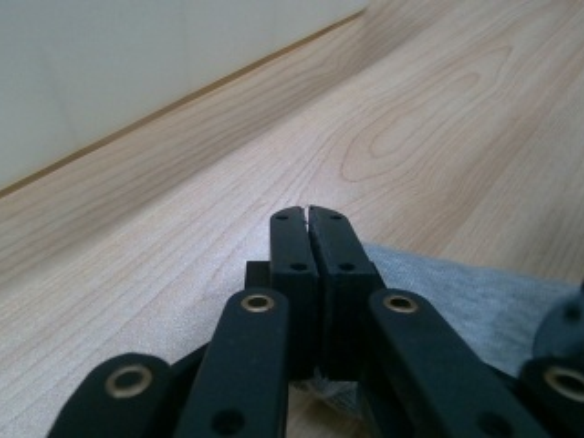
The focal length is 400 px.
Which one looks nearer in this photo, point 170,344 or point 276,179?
point 170,344

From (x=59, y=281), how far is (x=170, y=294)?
0.036m

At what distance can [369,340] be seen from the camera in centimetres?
7.2

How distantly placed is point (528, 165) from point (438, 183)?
4.8 cm

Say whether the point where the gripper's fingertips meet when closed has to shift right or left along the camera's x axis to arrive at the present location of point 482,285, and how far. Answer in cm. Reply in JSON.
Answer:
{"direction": "right", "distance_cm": 5.3}

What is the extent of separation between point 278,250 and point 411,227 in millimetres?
80

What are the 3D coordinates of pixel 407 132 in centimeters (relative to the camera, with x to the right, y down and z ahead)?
(5.4, -4.1, 19.0)

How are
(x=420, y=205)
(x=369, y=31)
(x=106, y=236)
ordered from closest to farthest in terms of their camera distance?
(x=106, y=236), (x=420, y=205), (x=369, y=31)

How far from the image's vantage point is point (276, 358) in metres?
0.059

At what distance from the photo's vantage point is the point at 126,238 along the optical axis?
135 millimetres

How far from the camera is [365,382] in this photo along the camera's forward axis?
0.248 ft

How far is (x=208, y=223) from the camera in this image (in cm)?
14.3

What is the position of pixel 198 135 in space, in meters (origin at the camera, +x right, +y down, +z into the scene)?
(-0.042, -0.037, 0.173)

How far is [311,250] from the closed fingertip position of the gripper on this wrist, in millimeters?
24

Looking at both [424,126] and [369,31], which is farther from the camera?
[369,31]

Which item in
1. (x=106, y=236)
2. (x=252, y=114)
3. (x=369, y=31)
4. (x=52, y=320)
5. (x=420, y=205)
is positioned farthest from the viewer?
(x=369, y=31)

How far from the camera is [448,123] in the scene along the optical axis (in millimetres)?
198

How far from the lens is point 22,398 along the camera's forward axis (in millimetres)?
99

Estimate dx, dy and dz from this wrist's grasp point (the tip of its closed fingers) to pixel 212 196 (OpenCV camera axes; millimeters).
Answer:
(-33, -16, 38)

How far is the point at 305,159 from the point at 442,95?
0.094m

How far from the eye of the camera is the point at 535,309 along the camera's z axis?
11.0cm

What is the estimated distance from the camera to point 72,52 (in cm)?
12.7

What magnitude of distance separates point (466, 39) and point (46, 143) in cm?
25.0

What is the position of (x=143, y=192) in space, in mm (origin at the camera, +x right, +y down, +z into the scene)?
(-57, -10, 149)

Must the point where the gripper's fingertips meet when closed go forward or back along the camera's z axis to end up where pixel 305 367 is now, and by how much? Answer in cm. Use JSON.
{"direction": "back", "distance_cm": 3.5}

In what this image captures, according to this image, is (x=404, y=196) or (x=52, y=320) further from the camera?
(x=404, y=196)

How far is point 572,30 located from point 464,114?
0.502 feet
